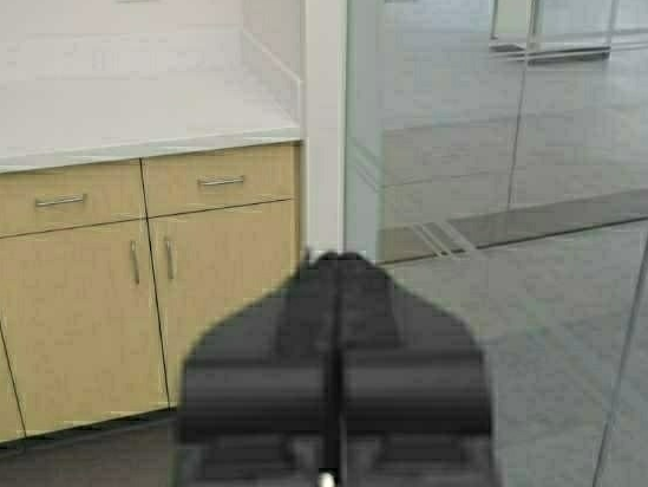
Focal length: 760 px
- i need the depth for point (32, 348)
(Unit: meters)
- Approx. 1.66 meters
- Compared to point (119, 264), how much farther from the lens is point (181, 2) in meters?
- Approx. 0.30 meters
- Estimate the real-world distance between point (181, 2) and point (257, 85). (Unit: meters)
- Approx. 0.31 meters
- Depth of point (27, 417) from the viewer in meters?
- Approx. 1.74 meters
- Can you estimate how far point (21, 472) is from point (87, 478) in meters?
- Approx. 0.16 meters
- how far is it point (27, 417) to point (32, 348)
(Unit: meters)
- Approx. 0.19 meters
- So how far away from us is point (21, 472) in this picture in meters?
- Approx. 1.79 meters
